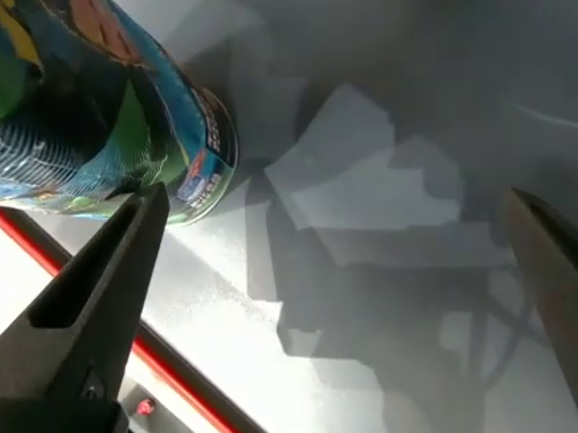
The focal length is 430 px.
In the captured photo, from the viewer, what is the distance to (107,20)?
10.3 cm

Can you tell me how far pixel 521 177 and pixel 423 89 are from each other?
0.192ft

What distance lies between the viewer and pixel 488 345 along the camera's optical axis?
17.7 cm

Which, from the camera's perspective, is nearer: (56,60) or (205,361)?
(56,60)

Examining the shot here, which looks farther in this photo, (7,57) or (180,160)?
(180,160)

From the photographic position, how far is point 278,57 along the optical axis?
20.7cm

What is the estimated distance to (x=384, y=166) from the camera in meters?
0.193

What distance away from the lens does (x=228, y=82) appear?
0.208 m

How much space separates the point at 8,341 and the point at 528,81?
0.211 m

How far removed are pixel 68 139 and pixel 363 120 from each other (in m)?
0.133

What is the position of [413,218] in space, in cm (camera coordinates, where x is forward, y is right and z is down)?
(18.8, 5.5, 0.1)

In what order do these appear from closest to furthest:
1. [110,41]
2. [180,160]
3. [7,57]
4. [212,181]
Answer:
[7,57], [110,41], [180,160], [212,181]

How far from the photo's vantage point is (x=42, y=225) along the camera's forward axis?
21.1 cm

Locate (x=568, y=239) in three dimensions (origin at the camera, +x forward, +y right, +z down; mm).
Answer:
(93, 62, 5)

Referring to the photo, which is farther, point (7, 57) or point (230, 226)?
point (230, 226)

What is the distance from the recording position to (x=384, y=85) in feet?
0.649

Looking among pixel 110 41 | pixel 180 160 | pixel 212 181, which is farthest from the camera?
pixel 212 181

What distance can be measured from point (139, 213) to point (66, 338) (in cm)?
3.9

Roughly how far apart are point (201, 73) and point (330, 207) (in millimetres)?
91

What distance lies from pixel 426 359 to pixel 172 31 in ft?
0.643

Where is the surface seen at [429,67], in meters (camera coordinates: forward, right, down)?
(0.196, 0.065, -0.069)

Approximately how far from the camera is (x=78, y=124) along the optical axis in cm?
9.7

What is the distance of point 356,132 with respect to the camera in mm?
197
